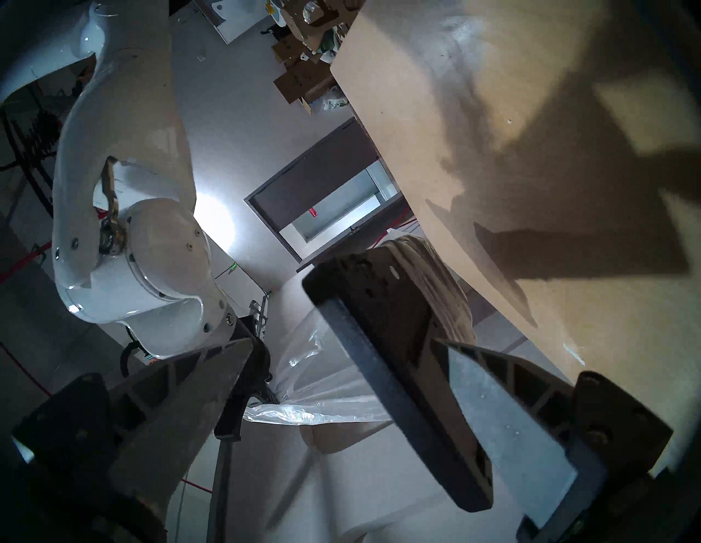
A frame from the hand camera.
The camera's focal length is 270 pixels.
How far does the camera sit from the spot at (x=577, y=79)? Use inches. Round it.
5 inches
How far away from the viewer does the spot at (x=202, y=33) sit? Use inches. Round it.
115 inches
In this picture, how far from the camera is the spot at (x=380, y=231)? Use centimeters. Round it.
415 centimeters
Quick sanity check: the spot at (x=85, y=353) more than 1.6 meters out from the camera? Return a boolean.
True
